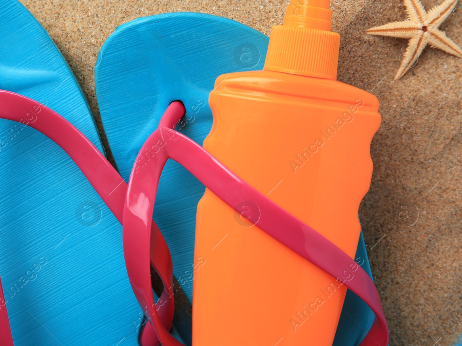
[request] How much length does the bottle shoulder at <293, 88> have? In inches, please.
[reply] The longest measurement of the bottle shoulder at <293, 88> is around 3 in.
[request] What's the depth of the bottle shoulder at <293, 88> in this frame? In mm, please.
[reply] The estimated depth of the bottle shoulder at <293, 88> from the camera is 186 mm.
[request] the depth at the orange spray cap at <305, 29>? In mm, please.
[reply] The estimated depth of the orange spray cap at <305, 29> from the camera is 190 mm.
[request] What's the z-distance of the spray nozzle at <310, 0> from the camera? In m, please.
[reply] The spray nozzle at <310, 0> lies at roughly 0.19 m from the camera.
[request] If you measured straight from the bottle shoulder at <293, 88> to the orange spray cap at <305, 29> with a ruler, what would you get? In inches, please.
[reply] The orange spray cap at <305, 29> lies at a distance from the bottle shoulder at <293, 88> of about 1 in.
